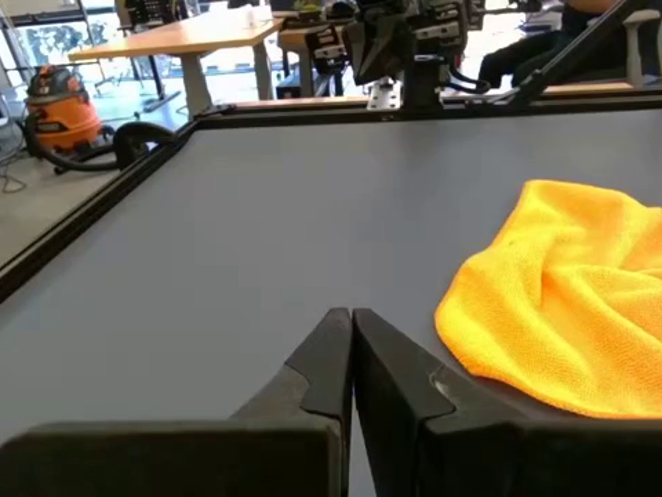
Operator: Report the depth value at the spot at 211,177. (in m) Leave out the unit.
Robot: 0.557
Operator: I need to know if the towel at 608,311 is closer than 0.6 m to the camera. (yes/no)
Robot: yes
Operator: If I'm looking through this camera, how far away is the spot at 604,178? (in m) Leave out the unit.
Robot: 0.485
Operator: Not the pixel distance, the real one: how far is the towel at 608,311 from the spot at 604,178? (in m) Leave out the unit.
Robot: 0.269
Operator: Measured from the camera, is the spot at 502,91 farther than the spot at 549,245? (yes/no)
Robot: yes
